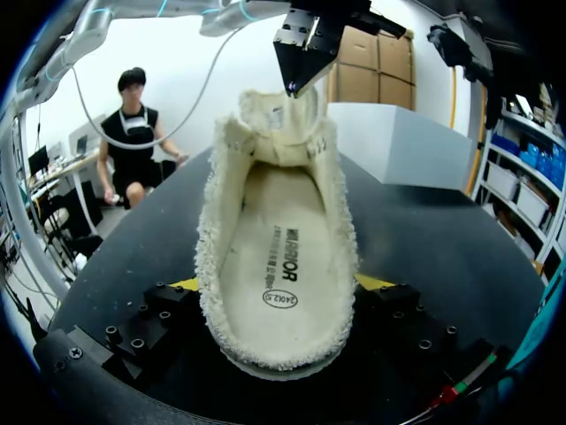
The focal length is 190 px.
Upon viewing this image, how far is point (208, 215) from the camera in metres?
0.09

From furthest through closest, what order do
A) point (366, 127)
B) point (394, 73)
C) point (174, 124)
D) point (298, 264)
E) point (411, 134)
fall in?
point (174, 124) → point (394, 73) → point (366, 127) → point (411, 134) → point (298, 264)

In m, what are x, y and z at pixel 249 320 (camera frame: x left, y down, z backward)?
(0.015, 0.050, -0.074)

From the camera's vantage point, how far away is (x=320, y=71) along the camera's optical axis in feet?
0.32

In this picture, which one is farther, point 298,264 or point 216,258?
point 298,264

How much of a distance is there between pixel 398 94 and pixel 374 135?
4.422ft

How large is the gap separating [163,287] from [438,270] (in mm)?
211

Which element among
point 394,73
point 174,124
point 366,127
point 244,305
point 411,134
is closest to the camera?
point 244,305

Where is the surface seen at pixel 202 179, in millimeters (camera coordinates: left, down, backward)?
(133, -50, -292)

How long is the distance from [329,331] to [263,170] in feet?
0.57

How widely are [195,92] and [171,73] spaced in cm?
33.2

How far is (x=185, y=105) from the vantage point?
125.5cm

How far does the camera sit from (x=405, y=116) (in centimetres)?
23.8

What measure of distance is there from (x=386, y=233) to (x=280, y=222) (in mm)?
118

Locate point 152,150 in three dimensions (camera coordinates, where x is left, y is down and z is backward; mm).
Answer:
(945, -423, -1078)

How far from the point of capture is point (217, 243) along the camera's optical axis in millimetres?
85

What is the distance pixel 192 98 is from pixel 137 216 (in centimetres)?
150.7

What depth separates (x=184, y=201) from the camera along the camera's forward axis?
0.731 ft

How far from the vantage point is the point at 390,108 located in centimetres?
24.2

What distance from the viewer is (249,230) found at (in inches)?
5.16

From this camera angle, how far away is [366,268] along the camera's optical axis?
0.444 feet

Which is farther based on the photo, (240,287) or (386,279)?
(386,279)

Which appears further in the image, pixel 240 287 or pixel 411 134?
pixel 411 134
